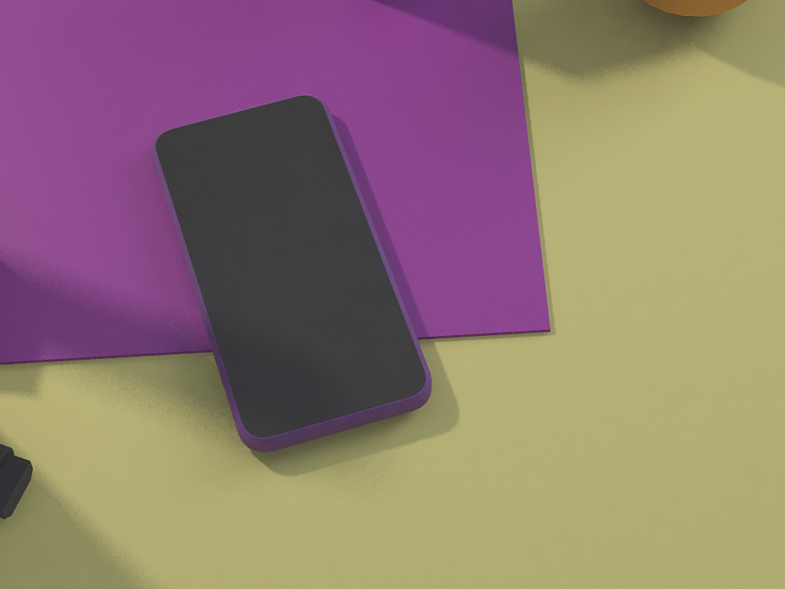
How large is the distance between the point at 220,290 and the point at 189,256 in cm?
1.9

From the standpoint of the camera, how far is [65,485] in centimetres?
67.0

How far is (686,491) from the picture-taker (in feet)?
2.173

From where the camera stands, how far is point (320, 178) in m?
0.725

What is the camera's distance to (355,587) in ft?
2.120

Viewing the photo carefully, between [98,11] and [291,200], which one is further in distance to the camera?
[98,11]

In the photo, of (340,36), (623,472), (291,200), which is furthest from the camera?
(340,36)

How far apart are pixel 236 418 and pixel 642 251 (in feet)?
0.521

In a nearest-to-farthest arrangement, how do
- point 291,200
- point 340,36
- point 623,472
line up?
point 623,472
point 291,200
point 340,36

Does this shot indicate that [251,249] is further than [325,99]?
No

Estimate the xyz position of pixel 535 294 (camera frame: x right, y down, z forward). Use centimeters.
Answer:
(5.0, 0.0, 70.5)

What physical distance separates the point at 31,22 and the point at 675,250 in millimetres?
267

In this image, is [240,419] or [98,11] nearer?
[240,419]

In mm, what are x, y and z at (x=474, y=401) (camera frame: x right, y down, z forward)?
(28, 37, 683)

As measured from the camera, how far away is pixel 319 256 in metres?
0.706

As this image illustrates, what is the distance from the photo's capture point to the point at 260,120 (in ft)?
2.432

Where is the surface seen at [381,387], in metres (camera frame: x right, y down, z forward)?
(-0.004, 0.031, 0.676)

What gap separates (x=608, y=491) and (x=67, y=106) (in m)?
0.256

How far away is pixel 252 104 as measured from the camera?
2.480 ft

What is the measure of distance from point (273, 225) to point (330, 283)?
33mm

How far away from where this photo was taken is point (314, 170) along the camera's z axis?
28.64 inches

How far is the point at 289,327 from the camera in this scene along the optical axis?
0.690m

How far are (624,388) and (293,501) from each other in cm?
12.0
